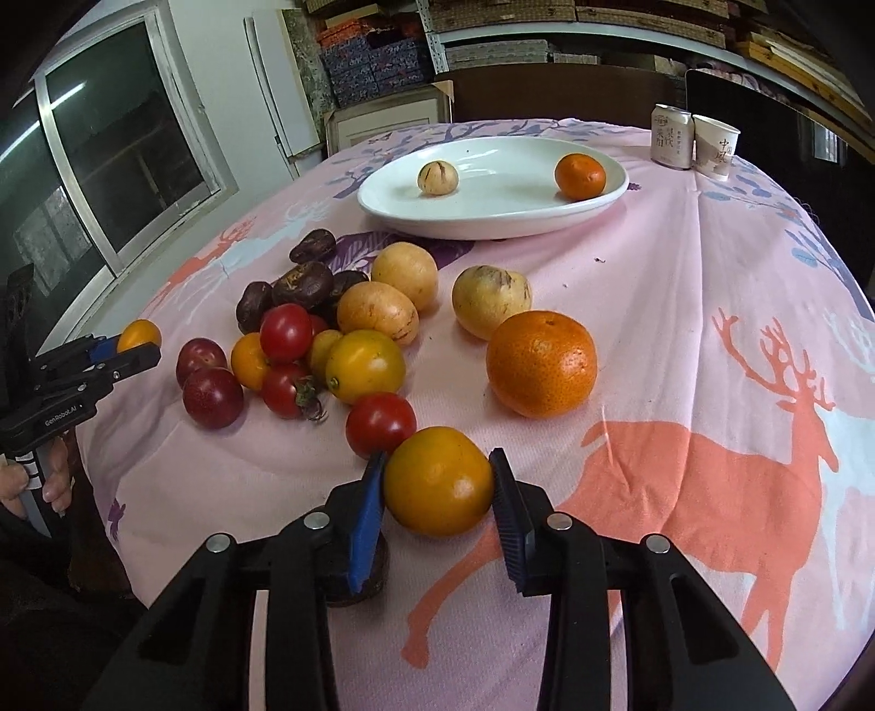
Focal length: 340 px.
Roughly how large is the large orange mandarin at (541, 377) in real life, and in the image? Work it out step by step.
Physical span ≈ 4.3 cm
Edges: (541, 310), (541, 417)
Apparent span = 417 − 310 = 107 px
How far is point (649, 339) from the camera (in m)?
0.153
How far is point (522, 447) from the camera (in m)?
0.134
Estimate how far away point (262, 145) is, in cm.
106.8
